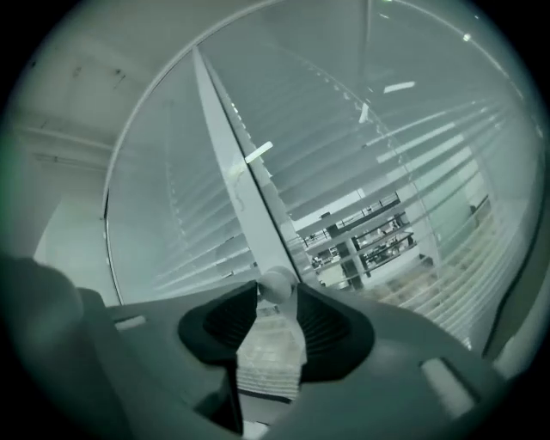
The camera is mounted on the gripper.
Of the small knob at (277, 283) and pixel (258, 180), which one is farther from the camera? pixel (258, 180)
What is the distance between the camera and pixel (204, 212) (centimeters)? 18 centimeters
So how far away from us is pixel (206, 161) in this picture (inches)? 7 inches
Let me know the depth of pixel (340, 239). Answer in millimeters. 115 millimeters
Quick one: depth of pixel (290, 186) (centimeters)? 13 centimeters
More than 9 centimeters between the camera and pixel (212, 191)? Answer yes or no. yes
